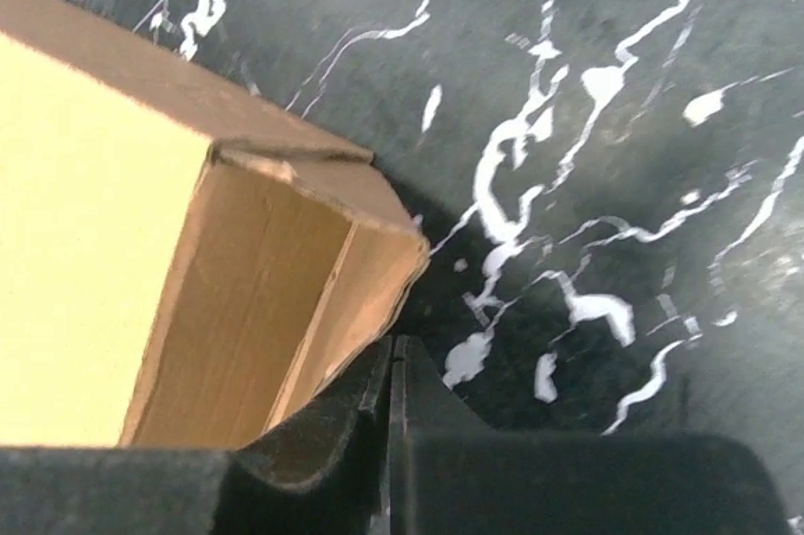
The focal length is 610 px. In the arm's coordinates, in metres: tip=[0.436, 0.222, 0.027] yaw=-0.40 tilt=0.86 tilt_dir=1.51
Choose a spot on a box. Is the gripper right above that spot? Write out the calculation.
Box: pixel (127, 254)
Where the gripper would land: (399, 344)
Offset right in the image ≈ -0.026 m
Offset up in the image ≈ 0.026 m
Image right, in the arm's axes = (cos(yaw), sin(yaw)) = (cos(-0.40), sin(-0.40)) = (0.921, -0.389)
Image up, in the arm's axes = (-sin(yaw), cos(yaw)) = (0.389, 0.921)
Move = offset right · image right + offset up · image up = -0.026 · (0.921, -0.389) + 0.026 · (0.389, 0.921) = (-0.014, 0.034) m
New position = tip + move = (0.436, 0.222) + (-0.014, 0.034) = (0.422, 0.256) m
Length of the move = √((-0.014)² + 0.034²) = 0.037 m
Lined up (within 0.02 m)? 0.037 ≥ 0.02, so no
